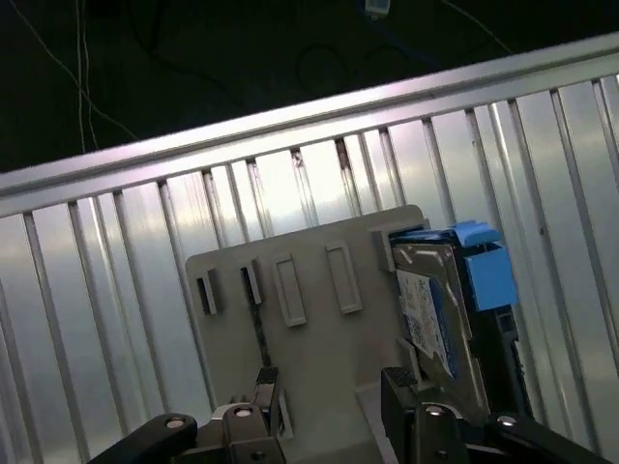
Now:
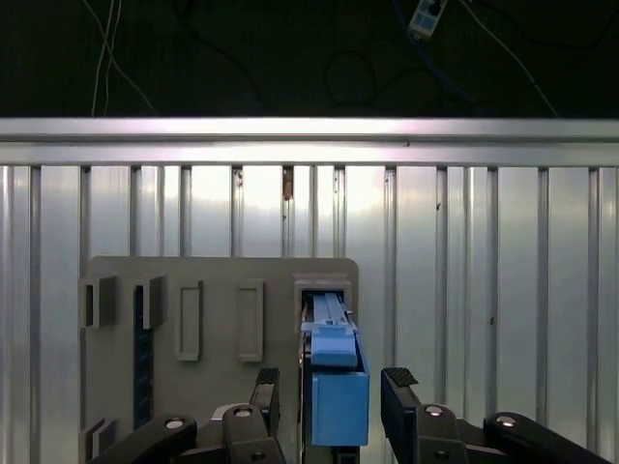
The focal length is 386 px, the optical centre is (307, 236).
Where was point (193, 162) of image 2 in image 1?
[257, 155]
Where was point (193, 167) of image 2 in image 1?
[257, 159]
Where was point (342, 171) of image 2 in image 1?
[385, 133]
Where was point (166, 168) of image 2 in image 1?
[233, 165]
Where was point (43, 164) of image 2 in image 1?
[123, 188]
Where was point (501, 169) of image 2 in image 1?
[518, 99]
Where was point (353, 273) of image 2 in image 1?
[418, 215]
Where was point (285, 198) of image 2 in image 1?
[342, 168]
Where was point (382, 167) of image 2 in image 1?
[419, 121]
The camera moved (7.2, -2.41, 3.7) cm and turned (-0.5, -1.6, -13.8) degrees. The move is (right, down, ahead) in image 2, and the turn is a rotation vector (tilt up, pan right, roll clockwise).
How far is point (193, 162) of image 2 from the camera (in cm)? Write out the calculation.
In image 1: (257, 155)
Lens distortion: small
With the camera's turn undone = (257, 155) rotated by (0.5, 1.6, 13.8) degrees = (289, 143)
Shift in x = 289 - 193 = 96 px
Pixels from centre = 289 - 307 = -18 px
Depth = (focal length * move right - pixels from centre * move ahead) / shift = (386 * 7.2 - (-18) * 3.7) / 96 = (2779.2 - (-66.6)) / 96 = 2845.8 / 96 = 29.6 cm
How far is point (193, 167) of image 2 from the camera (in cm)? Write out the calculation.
In image 1: (257, 159)
Lens distortion: small
With the camera's turn undone = (257, 159) rotated by (0.5, 1.6, 13.8) degrees = (288, 147)
Shift in x = 288 - 193 = 95 px
Pixels from centre = 288 - 307 = -19 px
Depth = (focal length * move right - pixels from centre * move ahead) / shift = (386 * 7.2 - (-19) * 3.7) / 95 = (2779.2 - (-70.3)) / 95 = 2849.5 / 95 = 30.0 cm
